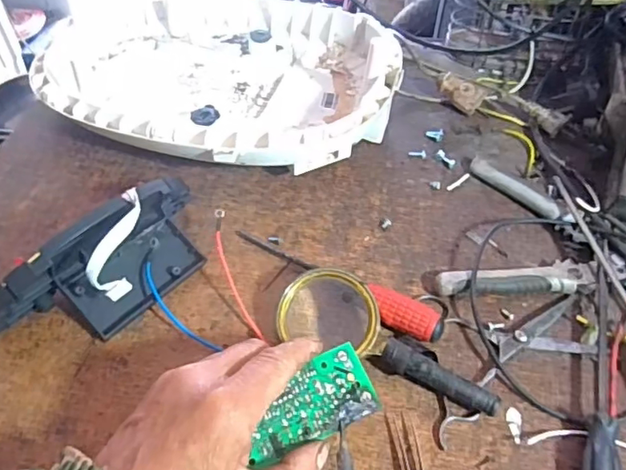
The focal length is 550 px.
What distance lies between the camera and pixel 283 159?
44.5 cm

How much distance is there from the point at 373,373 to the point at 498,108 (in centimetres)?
32.9

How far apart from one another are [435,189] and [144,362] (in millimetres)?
282

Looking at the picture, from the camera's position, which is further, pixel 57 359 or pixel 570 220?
pixel 570 220

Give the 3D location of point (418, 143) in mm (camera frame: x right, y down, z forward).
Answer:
(100, -88, 530)

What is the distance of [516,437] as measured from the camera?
1.125 feet

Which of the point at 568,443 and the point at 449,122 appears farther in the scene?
the point at 449,122

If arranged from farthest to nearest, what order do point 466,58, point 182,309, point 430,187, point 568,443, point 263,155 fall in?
point 466,58 > point 430,187 > point 263,155 > point 182,309 > point 568,443

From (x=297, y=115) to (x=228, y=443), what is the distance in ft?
1.10

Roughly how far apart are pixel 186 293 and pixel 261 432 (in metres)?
0.13

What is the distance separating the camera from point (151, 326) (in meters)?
0.38

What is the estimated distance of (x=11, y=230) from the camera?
434 mm

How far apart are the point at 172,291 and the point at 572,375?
28.1cm

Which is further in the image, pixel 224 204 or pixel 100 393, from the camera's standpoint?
pixel 224 204

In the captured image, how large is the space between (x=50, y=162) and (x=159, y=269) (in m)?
0.18

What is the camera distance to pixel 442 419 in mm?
348

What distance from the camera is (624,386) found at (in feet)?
1.22

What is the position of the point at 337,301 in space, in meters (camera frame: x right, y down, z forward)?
(0.018, 0.048, 0.405)

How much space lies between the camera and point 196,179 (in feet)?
1.59

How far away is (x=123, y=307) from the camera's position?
0.38 metres

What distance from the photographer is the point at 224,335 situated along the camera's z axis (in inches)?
14.96

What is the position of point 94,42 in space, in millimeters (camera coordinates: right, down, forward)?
(-236, -208, 576)

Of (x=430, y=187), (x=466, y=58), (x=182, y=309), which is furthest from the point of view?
(x=466, y=58)
